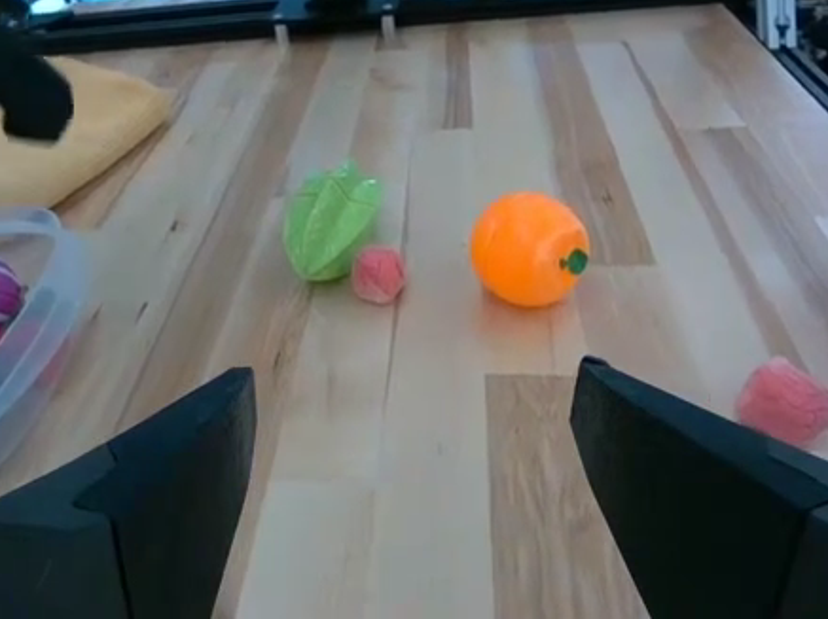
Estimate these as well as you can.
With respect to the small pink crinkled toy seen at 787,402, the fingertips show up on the left side of the frame.
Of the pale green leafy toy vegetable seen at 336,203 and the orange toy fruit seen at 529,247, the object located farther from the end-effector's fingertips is the pale green leafy toy vegetable.
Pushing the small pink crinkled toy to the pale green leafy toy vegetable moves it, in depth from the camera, farther
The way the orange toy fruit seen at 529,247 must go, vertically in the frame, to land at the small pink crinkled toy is down.
